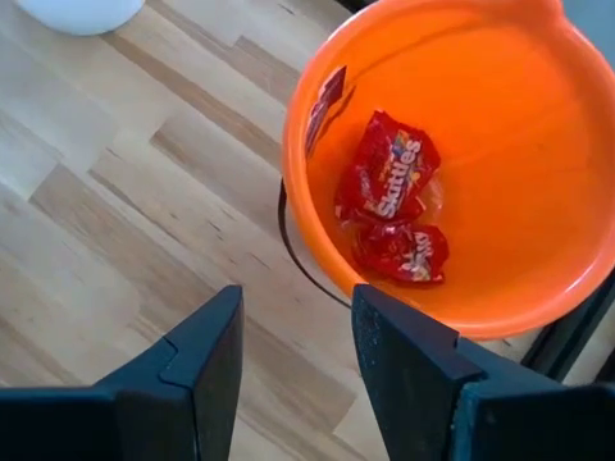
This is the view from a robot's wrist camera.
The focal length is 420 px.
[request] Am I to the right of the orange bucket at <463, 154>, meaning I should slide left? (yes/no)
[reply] No.
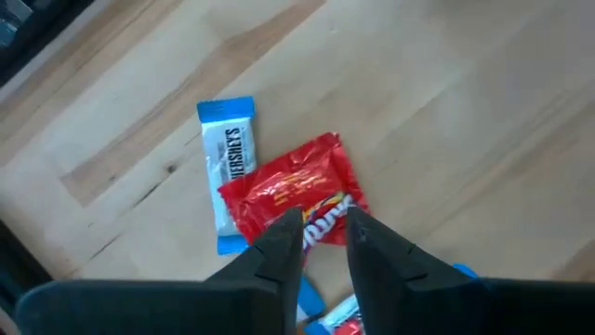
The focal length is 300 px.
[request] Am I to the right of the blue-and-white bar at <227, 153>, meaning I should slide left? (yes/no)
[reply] Yes.
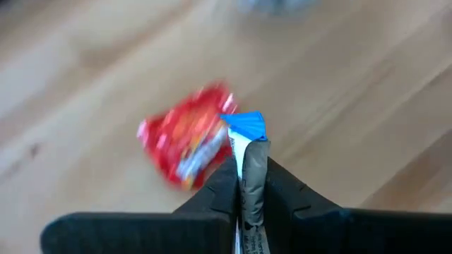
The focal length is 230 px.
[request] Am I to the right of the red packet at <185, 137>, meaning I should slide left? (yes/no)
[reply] Yes.
